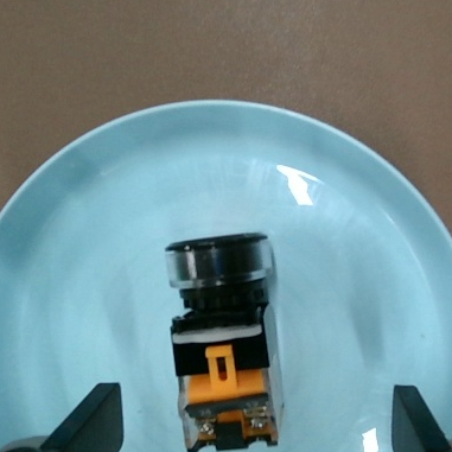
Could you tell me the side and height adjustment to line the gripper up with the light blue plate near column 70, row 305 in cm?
left: 7.3 centimeters; up: 3.4 centimeters
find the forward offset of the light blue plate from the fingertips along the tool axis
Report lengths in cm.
roughly 1.5 centimeters
